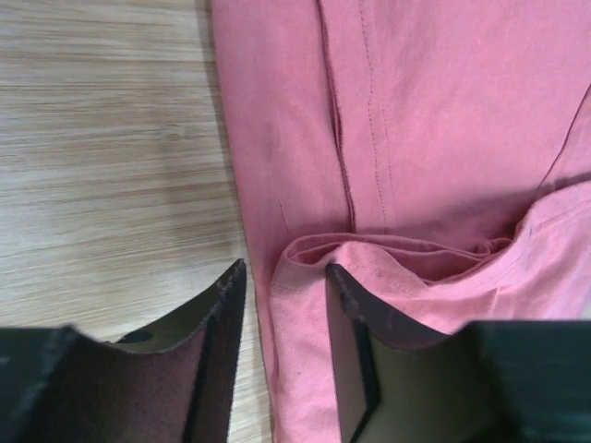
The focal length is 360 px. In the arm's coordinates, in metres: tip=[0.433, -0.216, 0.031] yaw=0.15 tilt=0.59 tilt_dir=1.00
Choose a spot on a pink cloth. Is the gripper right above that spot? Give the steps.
Pink cloth: pixel (411, 134)
Spot straight below the gripper: (283, 262)
Offset right in the picture ≈ 0.063 m
Offset up in the picture ≈ 0.048 m
Picture right, in the arm's axes = (cos(yaw), sin(yaw)) = (cos(0.15), sin(0.15)) = (0.989, 0.149)
Picture up, in the arm's axes = (-sin(yaw), cos(yaw)) = (-0.149, 0.989)
Move = offset right · picture right + offset up · picture up = 0.063 · (0.989, 0.149) + 0.048 · (-0.149, 0.989) = (0.055, 0.057) m
Goal = tip + move = (0.433, -0.216) + (0.055, 0.057) = (0.488, -0.159) m
Distance to move = √(0.055² + 0.057²) = 0.079 m
Lined up (within 0.02 m)? 0.079 ≥ 0.02, so no
